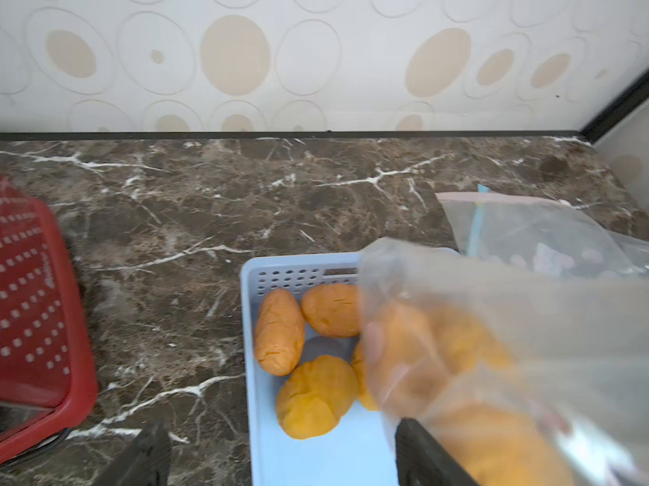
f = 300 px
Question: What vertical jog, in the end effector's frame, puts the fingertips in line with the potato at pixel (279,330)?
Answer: 107 mm down.

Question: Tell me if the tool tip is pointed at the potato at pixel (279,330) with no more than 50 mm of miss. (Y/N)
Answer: N.

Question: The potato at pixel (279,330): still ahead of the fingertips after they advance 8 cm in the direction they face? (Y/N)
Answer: Y.

